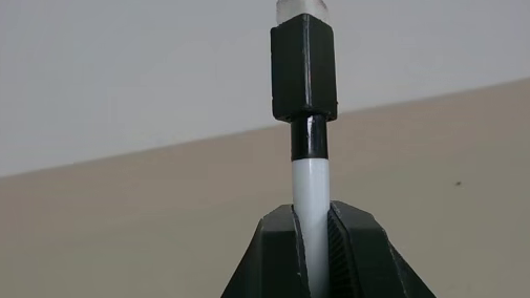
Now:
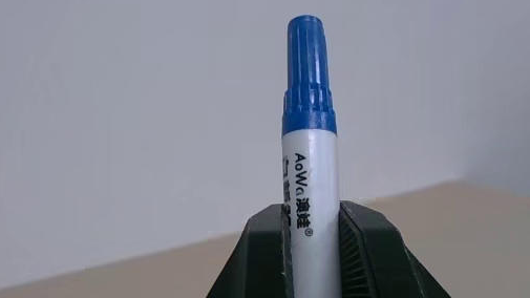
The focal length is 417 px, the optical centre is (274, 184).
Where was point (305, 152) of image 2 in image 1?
moved
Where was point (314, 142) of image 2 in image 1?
moved
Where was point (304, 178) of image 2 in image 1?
moved
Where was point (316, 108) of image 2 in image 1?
moved
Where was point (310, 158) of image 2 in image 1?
moved
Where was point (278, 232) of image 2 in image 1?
on the gripper
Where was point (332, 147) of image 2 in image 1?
moved
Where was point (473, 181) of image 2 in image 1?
out of view
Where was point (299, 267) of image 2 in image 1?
moved
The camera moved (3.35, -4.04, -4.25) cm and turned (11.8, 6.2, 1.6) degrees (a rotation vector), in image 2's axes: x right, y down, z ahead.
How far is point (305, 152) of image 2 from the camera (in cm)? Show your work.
In image 1: it moved, so can't triangulate
Depth ≈ 9.6 cm
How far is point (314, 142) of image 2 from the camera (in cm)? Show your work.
In image 1: it moved, so can't triangulate
Depth ≈ 9.6 cm
